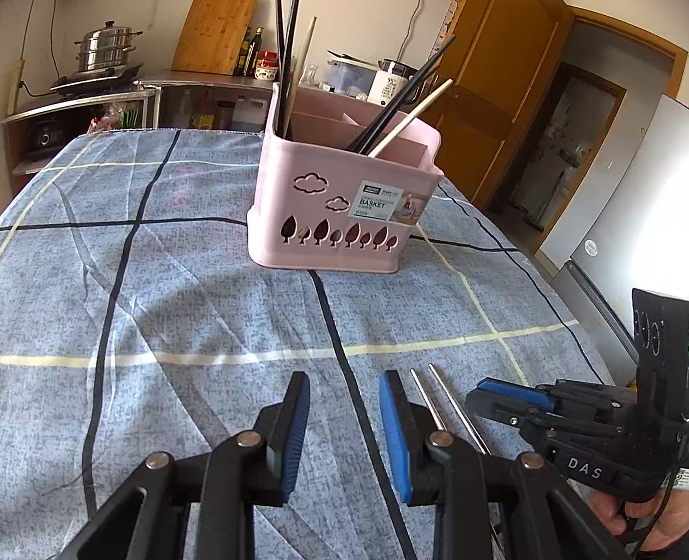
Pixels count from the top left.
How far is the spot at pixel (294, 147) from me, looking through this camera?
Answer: 0.192m.
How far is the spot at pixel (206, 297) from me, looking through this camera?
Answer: 0.203m.
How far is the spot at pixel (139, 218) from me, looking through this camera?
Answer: 0.243m.
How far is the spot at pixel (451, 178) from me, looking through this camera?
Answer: 1.641m.
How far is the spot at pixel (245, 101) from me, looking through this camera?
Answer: 1.204m.
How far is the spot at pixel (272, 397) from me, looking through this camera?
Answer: 0.166m.
